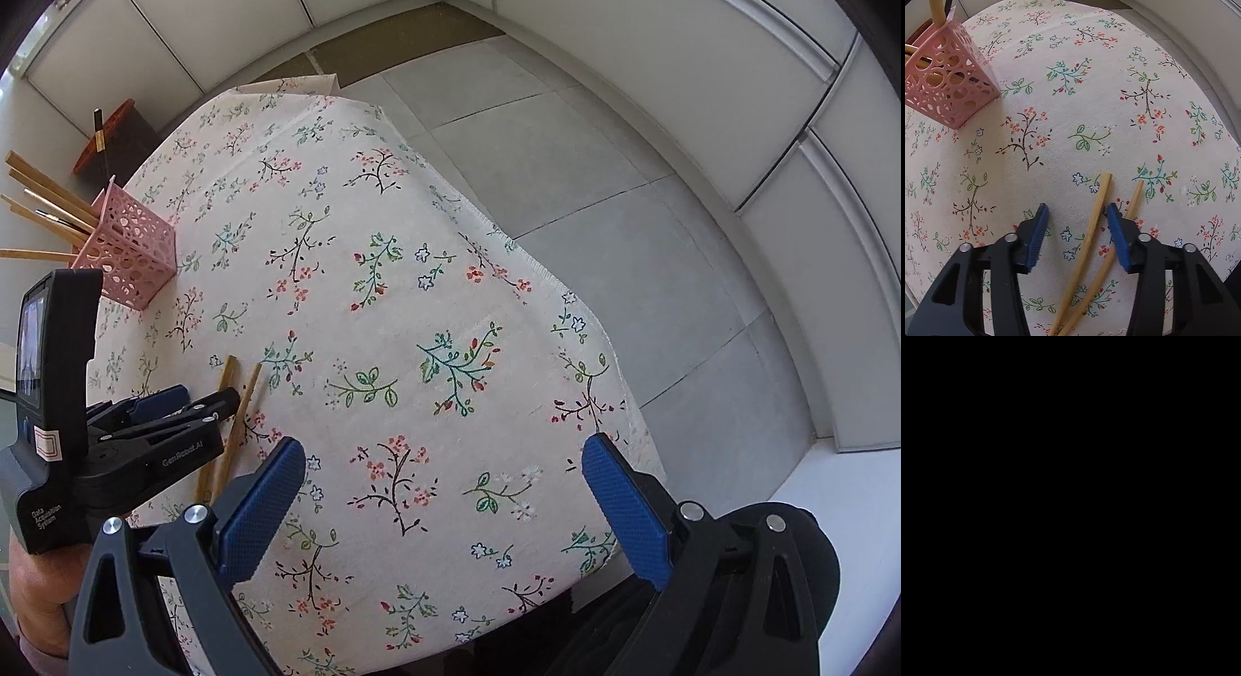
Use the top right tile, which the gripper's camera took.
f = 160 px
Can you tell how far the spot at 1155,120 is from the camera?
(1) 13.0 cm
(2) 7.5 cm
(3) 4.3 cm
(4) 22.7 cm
1
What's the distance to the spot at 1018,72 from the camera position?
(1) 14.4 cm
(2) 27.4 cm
1
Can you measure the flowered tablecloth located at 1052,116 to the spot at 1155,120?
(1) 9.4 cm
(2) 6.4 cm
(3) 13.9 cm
1
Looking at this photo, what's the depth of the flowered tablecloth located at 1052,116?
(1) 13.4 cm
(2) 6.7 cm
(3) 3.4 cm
1
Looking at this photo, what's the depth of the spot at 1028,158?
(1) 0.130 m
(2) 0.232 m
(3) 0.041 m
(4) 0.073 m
1
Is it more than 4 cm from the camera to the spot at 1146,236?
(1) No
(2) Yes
2
